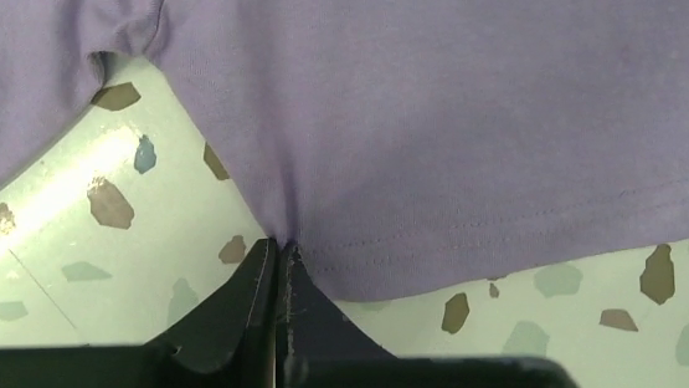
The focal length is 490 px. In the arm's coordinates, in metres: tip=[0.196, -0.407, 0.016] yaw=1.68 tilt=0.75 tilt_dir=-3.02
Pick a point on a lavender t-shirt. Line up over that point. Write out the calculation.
Lavender t-shirt: pixel (431, 66)
Where the gripper would land: (279, 249)
Gap right in the image ≈ 0.046 m
Gap up in the image ≈ 0.057 m
Image right, in the arm's axes = (cos(yaw), sin(yaw)) = (cos(1.68), sin(1.68)) = (-0.109, 0.994)
Image up, in the arm's axes = (-sin(yaw), cos(yaw)) = (-0.994, -0.109)
Move = gap right · image right + gap up · image up = 0.046 · (-0.109, 0.994) + 0.057 · (-0.994, -0.109) = (-0.062, 0.040) m
Target = tip + move = (0.196, -0.407) + (-0.062, 0.040) = (0.134, -0.367) m
Distance to move = √((-0.062)² + 0.040²) = 0.074 m
Lined up already (within 0.02 m)? 0.074 ≥ 0.02, so no
